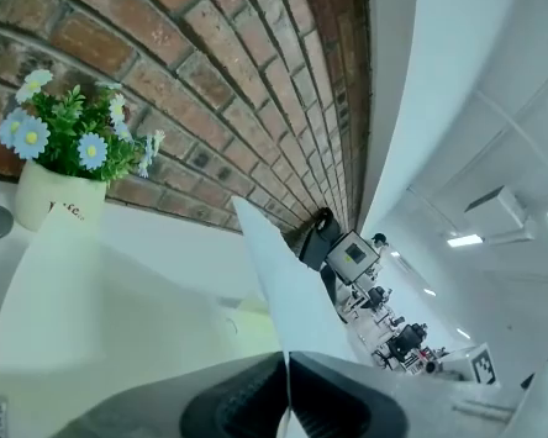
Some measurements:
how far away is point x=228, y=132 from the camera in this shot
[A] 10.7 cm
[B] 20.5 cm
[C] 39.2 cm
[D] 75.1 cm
C
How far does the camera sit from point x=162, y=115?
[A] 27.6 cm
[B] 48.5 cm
A
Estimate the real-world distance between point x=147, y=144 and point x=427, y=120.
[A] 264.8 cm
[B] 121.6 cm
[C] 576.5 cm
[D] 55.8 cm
B
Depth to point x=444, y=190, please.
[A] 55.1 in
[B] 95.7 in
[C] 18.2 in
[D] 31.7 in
B
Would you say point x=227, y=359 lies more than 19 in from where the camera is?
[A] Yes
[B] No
B
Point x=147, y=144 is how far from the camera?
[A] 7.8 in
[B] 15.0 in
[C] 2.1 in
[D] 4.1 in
A
